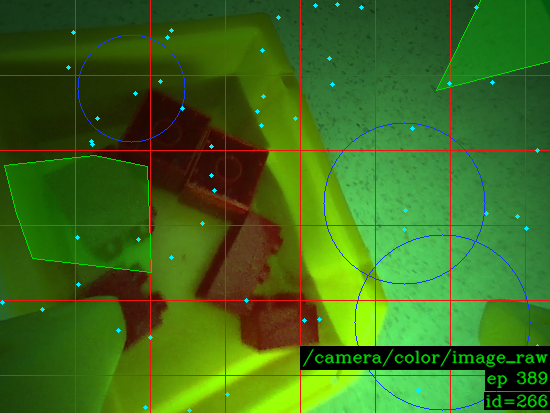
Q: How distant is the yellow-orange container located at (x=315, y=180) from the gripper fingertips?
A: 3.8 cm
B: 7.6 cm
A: B
